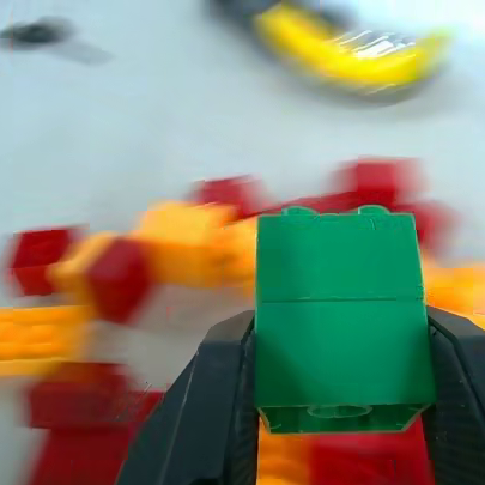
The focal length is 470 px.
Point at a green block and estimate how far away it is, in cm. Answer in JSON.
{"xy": [341, 325], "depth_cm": 8.8}
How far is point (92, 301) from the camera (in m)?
0.206
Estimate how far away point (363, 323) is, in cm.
8.8
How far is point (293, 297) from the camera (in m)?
0.090
